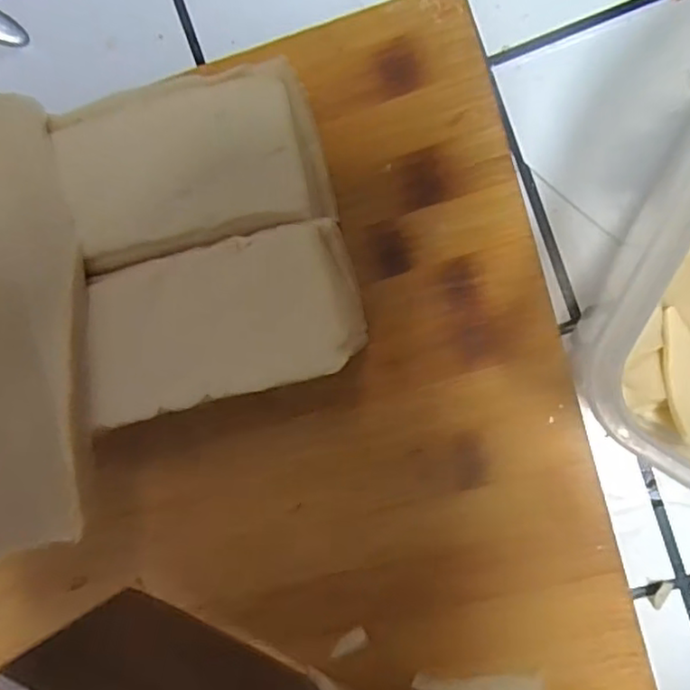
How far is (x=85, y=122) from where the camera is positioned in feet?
0.60

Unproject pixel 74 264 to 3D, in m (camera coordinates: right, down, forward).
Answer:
(-0.079, -0.024, 0.184)

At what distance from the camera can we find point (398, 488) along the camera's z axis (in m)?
0.22

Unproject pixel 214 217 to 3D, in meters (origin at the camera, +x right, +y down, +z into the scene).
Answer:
(-0.038, -0.037, 0.180)

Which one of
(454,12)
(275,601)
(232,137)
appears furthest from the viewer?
(275,601)

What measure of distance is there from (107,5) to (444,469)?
219 mm

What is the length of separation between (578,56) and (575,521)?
6.42 inches

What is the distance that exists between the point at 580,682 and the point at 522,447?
8.2 cm

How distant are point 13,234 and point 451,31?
15.2cm

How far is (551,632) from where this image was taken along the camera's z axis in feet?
0.71

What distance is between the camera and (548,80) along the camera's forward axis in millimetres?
225

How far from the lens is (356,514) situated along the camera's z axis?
0.22 metres

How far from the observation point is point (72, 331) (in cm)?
18.4

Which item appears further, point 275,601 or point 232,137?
point 275,601

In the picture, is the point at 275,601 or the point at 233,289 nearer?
the point at 233,289

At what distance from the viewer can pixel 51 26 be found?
0.816ft

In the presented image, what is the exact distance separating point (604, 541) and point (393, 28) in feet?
0.61

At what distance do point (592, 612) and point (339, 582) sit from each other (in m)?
0.09

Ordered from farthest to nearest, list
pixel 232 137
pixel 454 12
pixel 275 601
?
pixel 275 601
pixel 454 12
pixel 232 137

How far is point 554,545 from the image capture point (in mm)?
214

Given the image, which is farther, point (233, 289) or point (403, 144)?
point (403, 144)

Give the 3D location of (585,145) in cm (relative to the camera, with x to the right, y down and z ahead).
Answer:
(8.7, -7.2, 22.6)

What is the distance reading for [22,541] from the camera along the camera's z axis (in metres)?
0.18
